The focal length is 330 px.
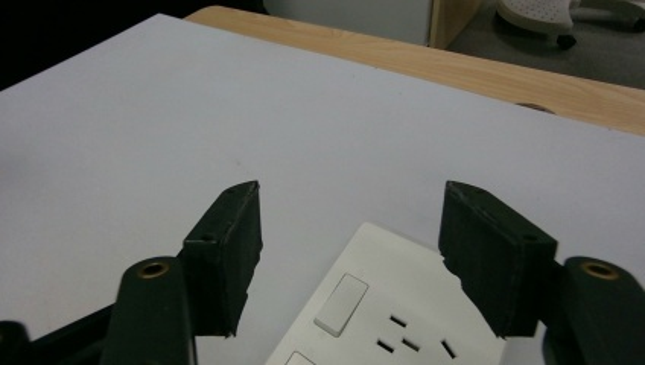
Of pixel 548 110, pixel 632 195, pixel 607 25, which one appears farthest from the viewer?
pixel 607 25

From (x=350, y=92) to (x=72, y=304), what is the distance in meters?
0.27

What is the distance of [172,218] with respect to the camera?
0.788 feet

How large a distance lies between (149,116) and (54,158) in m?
0.09

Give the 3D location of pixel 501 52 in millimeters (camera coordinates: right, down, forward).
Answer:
(784, -568, 1437)

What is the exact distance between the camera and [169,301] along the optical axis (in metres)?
0.06

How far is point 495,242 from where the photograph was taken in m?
0.07

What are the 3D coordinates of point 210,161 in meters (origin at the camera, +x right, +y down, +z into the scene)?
(-0.093, -0.017, 0.277)

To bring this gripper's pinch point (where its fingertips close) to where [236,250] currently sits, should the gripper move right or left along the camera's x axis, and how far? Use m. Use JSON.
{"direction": "left", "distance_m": 0.029}

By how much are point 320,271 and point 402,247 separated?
0.05 m

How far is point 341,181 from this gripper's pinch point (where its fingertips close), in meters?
0.13

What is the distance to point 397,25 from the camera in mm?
1414

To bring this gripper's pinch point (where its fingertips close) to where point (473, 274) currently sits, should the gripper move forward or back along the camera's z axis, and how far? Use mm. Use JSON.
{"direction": "back", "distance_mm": 28}

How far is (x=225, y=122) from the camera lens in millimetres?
311

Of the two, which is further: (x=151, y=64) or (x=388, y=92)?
(x=151, y=64)

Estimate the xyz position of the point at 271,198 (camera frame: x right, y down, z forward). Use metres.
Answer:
(-0.037, 0.012, 0.241)

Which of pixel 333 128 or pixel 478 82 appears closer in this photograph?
pixel 333 128

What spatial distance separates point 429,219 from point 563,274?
0.15 metres

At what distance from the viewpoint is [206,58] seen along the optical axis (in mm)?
408

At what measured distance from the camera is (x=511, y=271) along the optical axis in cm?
6.9

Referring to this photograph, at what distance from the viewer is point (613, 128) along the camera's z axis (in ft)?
0.88

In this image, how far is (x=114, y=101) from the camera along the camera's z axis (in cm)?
36.7

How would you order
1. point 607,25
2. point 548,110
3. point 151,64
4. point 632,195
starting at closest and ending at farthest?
point 632,195 → point 548,110 → point 151,64 → point 607,25

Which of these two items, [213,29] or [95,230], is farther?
[213,29]

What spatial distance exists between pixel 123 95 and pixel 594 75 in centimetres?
157.2

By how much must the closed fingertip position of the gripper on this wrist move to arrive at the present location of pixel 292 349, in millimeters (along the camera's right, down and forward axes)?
(-22, 69, 36)

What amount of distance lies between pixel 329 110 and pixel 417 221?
0.14m
